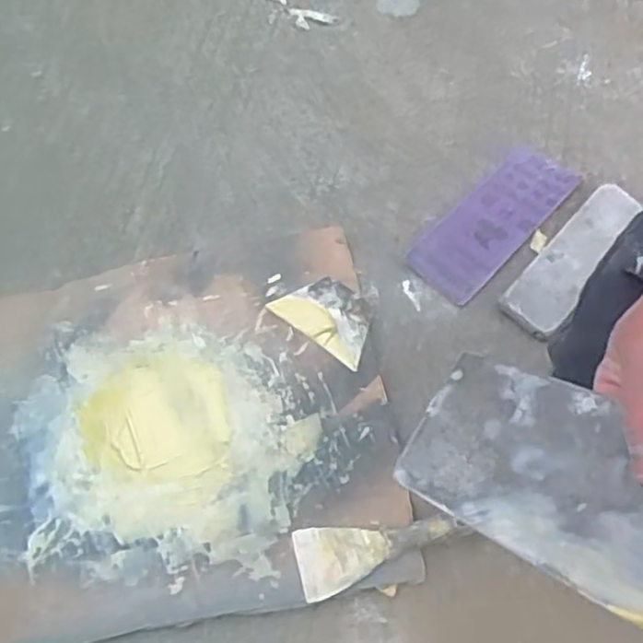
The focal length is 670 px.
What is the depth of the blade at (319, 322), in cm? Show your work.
Opposite edges: (266, 303), (358, 369)
Actual size ≈ 14.3 cm
Apparent size = √((358 − 266)² + (369 − 303)²) = 113 px
Distance from the camera = focal length × actual size ÷ apparent size = 670 × 14.3 ÷ 113 = 84.8 cm
